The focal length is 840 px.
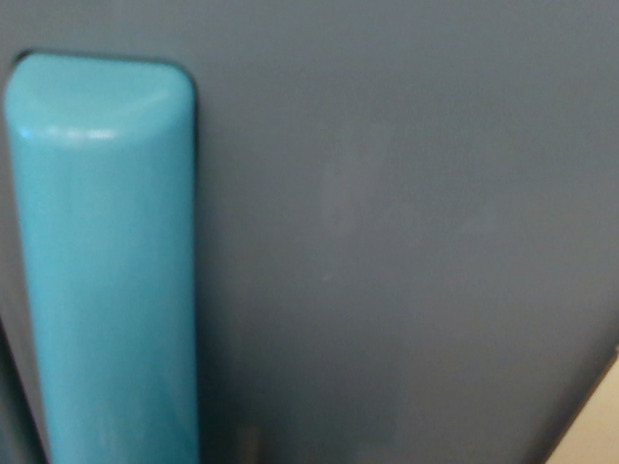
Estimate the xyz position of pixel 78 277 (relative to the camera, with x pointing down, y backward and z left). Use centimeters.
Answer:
(0.5, -9.5, 2.6)

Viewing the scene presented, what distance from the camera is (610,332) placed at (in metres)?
0.117

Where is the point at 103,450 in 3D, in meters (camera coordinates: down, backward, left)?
(0.028, -0.109, 0.027)

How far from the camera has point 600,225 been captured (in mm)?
106

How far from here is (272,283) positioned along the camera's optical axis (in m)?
0.116

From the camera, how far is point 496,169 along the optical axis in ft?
0.333

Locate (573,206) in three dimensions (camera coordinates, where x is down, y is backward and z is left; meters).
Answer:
(-0.003, -0.104, -0.032)

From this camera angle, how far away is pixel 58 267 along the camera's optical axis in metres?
0.095

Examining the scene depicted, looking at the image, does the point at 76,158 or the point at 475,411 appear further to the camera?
the point at 475,411

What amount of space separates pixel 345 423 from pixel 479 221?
45 mm

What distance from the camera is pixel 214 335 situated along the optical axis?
0.123m

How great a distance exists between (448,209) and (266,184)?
23 mm

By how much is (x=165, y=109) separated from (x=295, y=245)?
27 mm

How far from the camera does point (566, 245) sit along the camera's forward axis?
0.108 m

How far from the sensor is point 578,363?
0.121 meters

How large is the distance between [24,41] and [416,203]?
1.98 inches

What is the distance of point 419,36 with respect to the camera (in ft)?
0.301

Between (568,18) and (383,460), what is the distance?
79mm

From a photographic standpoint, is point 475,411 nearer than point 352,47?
No

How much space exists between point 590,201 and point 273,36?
44 millimetres
